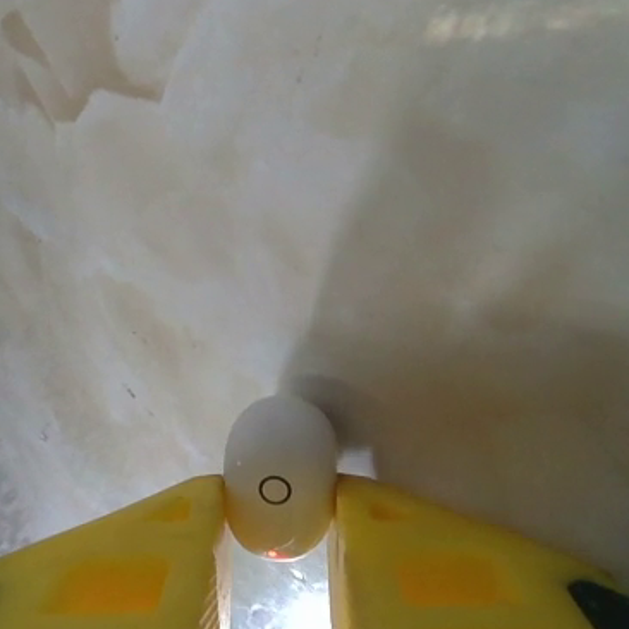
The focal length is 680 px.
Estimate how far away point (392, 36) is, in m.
0.064
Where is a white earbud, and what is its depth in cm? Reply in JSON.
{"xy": [280, 447], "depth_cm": 8.6}
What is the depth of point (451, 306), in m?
0.071
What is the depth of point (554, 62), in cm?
5.4
